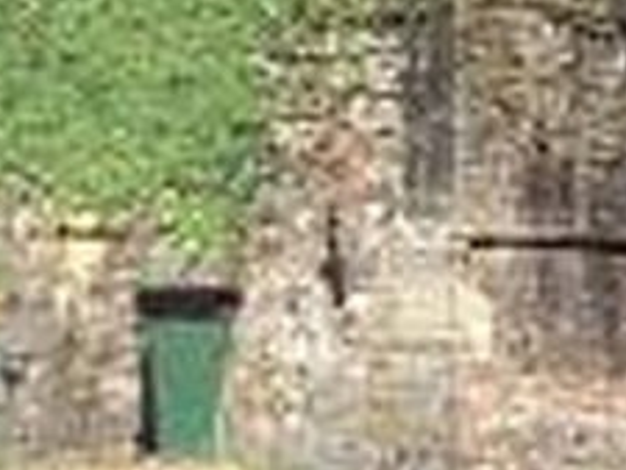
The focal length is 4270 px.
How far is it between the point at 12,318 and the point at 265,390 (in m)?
2.10

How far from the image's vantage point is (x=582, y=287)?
33.9 metres

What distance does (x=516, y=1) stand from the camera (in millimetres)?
33495

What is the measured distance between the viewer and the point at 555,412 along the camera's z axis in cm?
2832

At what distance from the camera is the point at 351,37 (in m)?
33.4

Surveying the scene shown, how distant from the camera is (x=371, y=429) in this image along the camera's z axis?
31709 mm

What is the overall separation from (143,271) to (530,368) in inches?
132

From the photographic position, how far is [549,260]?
3352 centimetres

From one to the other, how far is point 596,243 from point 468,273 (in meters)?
1.66

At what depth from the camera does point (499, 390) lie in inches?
1184

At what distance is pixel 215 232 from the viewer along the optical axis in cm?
3377

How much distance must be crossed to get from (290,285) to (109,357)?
1.55 m

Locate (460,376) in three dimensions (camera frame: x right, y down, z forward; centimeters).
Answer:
(107, 103, 3114)

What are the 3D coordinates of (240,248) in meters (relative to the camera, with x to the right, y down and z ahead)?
(-0.57, 0.11, 33.79)

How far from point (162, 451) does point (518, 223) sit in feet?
11.0

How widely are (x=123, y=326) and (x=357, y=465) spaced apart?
9.85ft

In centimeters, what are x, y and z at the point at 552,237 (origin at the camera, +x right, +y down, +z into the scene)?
(188, 2, 3355)

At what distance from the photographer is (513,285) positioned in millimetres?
33153
